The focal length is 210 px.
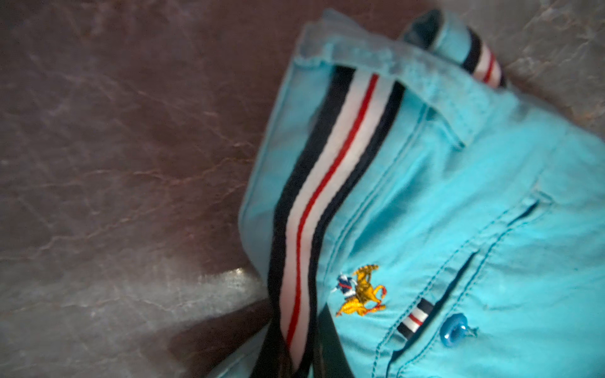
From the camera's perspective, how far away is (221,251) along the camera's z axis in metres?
0.092

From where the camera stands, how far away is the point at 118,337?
0.096m

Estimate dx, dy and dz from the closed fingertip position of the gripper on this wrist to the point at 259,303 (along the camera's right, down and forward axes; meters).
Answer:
(-0.020, 0.003, 0.008)

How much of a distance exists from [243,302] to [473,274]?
0.101 meters

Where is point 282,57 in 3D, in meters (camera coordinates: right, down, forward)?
(-0.006, -0.042, 0.073)

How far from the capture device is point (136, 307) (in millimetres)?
93

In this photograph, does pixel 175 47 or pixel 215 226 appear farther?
pixel 215 226

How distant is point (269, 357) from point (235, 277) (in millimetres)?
41

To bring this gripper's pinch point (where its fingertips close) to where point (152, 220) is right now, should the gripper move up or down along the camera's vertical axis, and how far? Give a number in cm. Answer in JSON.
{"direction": "up", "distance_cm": 3.8}

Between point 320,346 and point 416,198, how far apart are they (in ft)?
0.174

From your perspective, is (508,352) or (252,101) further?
(508,352)

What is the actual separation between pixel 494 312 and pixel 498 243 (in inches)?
1.40

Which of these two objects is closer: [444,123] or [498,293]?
[444,123]

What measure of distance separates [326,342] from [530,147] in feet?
0.286

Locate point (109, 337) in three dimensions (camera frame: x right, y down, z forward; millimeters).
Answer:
(-87, 64, 95)

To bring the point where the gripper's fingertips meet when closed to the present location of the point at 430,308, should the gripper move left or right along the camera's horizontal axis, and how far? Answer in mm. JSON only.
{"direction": "right", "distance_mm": 57}

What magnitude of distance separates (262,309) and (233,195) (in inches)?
2.28

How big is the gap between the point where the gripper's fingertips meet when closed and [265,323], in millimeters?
26

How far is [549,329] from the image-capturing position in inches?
3.81

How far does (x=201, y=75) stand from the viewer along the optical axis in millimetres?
71

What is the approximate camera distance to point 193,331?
0.335ft

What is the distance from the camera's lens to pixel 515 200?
2.92 inches

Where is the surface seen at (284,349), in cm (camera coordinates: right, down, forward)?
(-0.5, 4.8, 6.7)

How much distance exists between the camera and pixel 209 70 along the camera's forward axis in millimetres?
71

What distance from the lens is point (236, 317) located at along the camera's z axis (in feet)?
0.340
